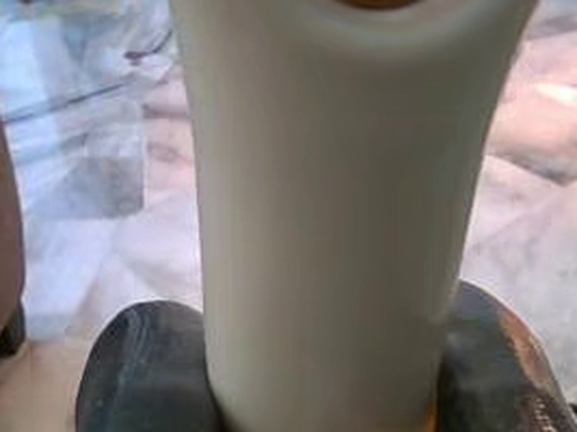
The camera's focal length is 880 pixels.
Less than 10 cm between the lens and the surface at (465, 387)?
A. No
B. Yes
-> B. Yes
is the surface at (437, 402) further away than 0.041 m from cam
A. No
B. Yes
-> B. Yes
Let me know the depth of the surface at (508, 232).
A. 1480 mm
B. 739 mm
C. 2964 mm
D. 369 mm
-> A. 1480 mm
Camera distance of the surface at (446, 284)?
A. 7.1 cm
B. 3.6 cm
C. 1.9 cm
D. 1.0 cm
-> A. 7.1 cm
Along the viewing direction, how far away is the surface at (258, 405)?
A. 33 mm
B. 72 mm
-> B. 72 mm
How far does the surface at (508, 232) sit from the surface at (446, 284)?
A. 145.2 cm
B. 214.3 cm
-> A. 145.2 cm
